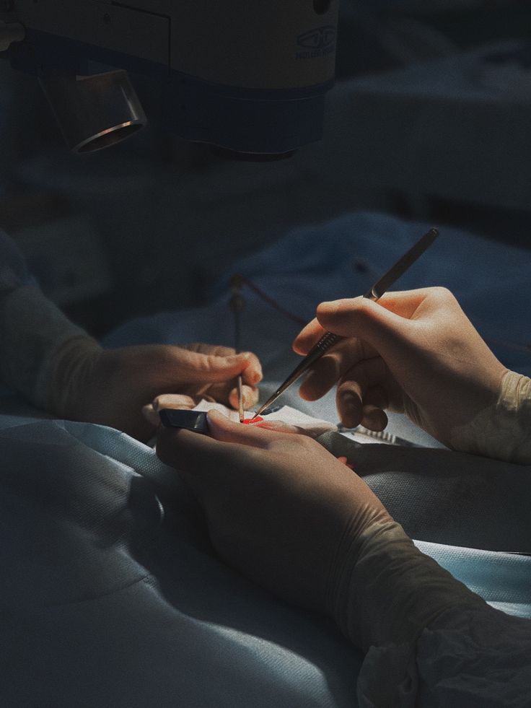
From the viewpoint of this photo, the point at (89, 140) is 54.2 centimeters away.
The metal forceps and the point at (154, 45) differ in depth, and the closer of them is the point at (154, 45).
The point at (514, 326) has a depth from the camera of 81.3 centimeters.
The range from the camera to the point at (13, 481) is 57.6 centimeters.
The 3D distance between the metal forceps at (369, 295) and the point at (514, 326) comes to 18.2 centimeters.
Between the point at (89, 140) and the point at (13, 481), the distance is 16.6 centimeters.
